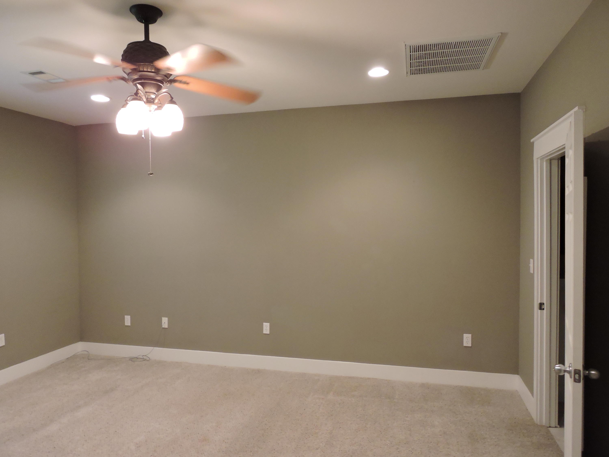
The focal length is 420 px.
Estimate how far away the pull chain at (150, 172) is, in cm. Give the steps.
Endpoints: (150, 130), (150, 176)
Physical size ≈ 24.9 cm
Size in the image = 176 - 130 = 46 px
Depth = focal length × physical size / size in the image = 420 × 24.9 / 46 = 227.3 cm
